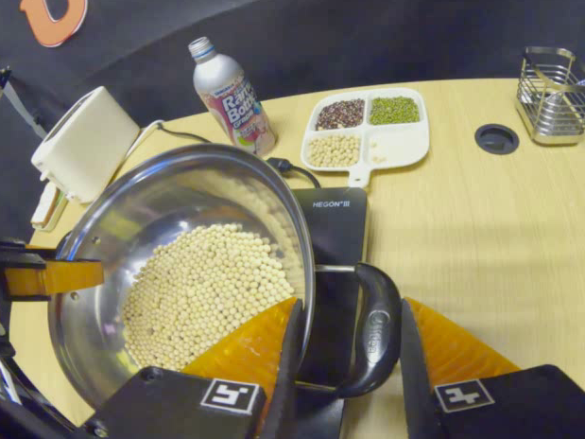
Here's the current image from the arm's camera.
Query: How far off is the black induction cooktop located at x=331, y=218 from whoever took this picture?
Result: 26.7 cm
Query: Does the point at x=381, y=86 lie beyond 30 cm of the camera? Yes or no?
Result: Yes
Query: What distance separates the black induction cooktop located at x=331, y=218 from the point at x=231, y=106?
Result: 21.0 cm
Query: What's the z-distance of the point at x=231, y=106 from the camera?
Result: 35.2 cm
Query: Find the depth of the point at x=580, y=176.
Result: 21.9 cm
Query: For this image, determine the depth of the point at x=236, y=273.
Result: 24.8 cm
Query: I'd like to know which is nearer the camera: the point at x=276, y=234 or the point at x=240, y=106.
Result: The point at x=276, y=234
